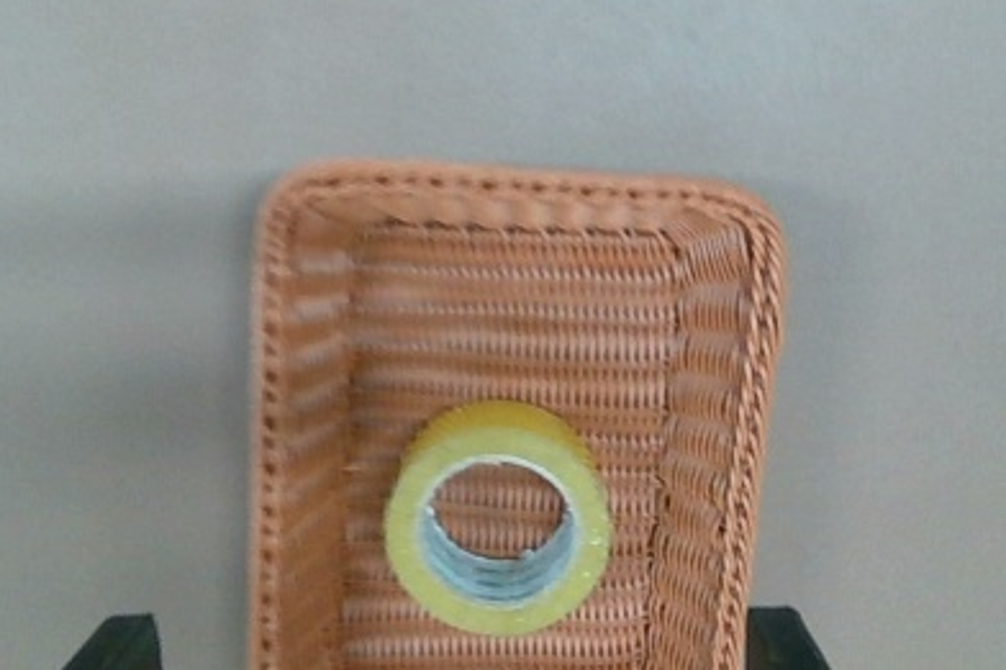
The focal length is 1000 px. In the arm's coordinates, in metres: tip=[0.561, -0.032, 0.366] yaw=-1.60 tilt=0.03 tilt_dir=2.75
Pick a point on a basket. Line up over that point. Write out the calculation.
Basket: at (514, 191)
Going straight down, the gripper lands at: (500, 278)
Error right in the picture ≈ 0.009 m
Error up in the picture ≈ 0.048 m
Picture right, in the arm's axes = (cos(yaw), sin(yaw)) = (cos(-1.60), sin(-1.60)) = (-0.029, -1.000)
Picture up, in the arm's axes = (-sin(yaw), cos(yaw)) = (1.000, -0.029)
Move = error right × picture right + error up × picture up = 0.009 × (-0.029, -1.000) + 0.048 × (1.000, -0.029) = (0.048, -0.010) m
New position = tip + move = (0.561, -0.032) + (0.048, -0.010) = (0.609, -0.042) m
Distance to move = √(0.048² + (-0.010)²) = 0.049 m
Lined up before moving (within 0.02 m)? 0.049 ≥ 0.02, so no
